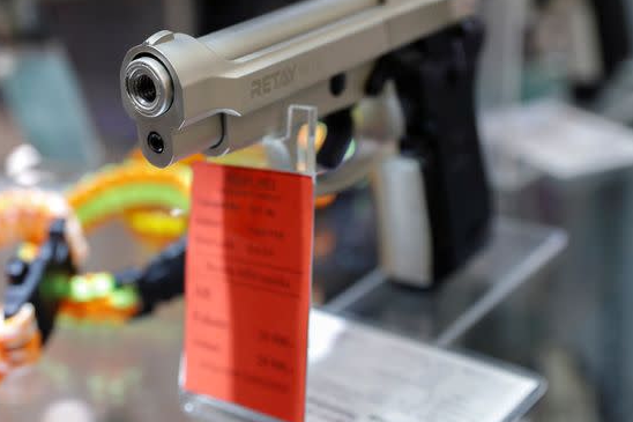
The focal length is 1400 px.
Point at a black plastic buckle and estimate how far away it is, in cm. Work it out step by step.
Position in the image: (41, 280)
Endpoints: (43, 343), (62, 220)
Size in pixels = sqrt((62 - 43)^2 + (343 - 220)^2) = 124 px
Actual size ≈ 4.2 cm
Distance = focal length * actual size / size in pixels = 1400 * 4.2 / 124 = 47.4 cm
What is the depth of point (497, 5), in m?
0.628
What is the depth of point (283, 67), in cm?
40.8
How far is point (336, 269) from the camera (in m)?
0.533
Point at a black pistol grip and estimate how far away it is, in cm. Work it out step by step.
Position in the image: (446, 139)
Endpoints: (434, 35), (460, 266)
Size in pixels = sqrt((460 - 434)^2 + (266 - 35)^2) = 232 px
Actual size ≈ 8.1 cm
Distance = focal length * actual size / size in pixels = 1400 * 8.1 / 232 = 48.9 cm
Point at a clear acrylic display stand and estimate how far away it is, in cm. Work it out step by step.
Position in the image: (459, 289)
Endpoints: (327, 310), (565, 243)
Size in pixels = sqrt((565 - 327)^2 + (310 - 243)^2) = 247 px
Actual size ≈ 9.0 cm
Distance = focal length * actual size / size in pixels = 1400 * 9.0 / 247 = 51.0 cm
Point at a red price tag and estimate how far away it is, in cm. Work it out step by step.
Position in the image: (250, 289)
Endpoints: (247, 169), (254, 409)
Size in pixels = sqrt((254 - 247)^2 + (409 - 169)^2) = 240 px
Actual size ≈ 7.1 cm
Distance = focal length * actual size / size in pixels = 1400 * 7.1 / 240 = 41.4 cm
